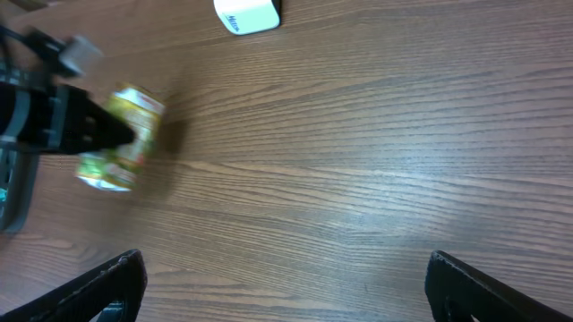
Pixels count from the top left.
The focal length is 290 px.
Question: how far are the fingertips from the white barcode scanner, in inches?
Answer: 16.4 in

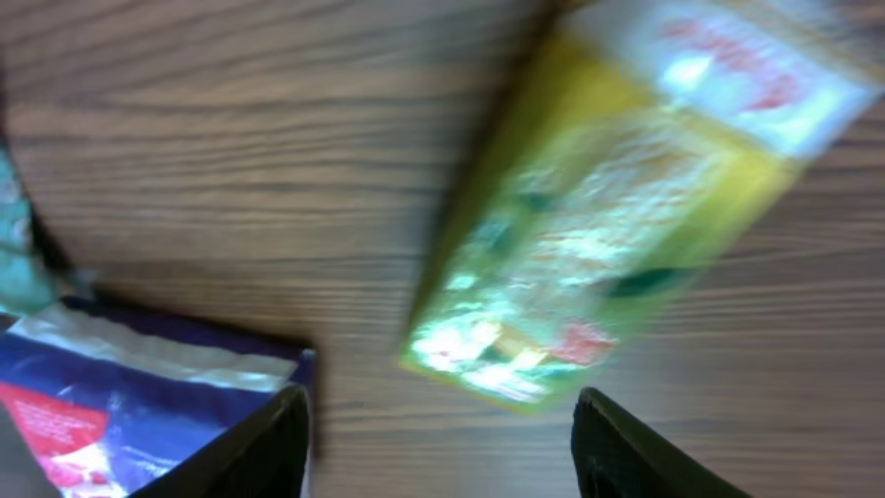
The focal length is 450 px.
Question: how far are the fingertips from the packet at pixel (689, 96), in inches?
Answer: 3.3 in

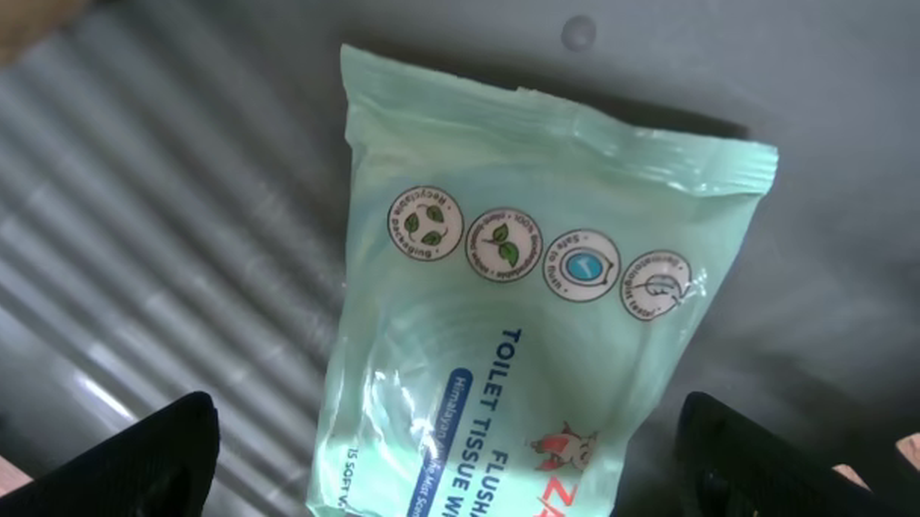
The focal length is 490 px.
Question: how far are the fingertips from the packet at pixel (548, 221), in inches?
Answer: 1.7 in

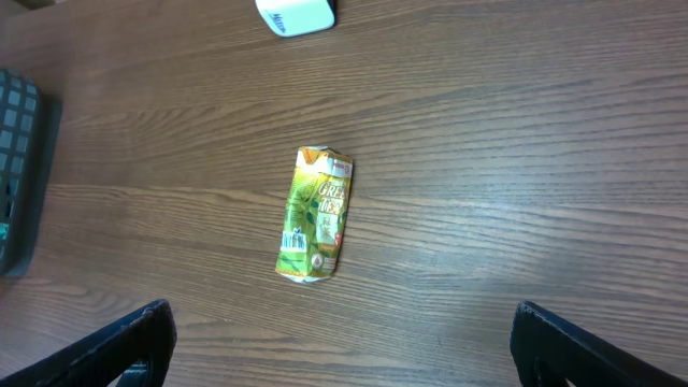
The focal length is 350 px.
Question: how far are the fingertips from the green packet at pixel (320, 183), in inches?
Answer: 10.4 in

